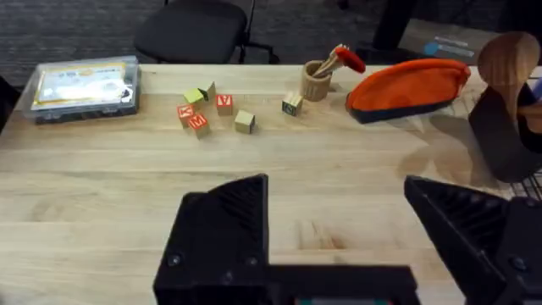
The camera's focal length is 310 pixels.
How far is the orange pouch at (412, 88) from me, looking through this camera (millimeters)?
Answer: 579 millimeters
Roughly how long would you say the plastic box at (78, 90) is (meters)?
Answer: 0.240 meters
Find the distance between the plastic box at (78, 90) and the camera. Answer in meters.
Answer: 0.601 meters
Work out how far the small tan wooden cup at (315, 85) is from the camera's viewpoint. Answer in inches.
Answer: 23.6 inches
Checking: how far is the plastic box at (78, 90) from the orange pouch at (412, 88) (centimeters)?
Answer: 64.2 centimeters
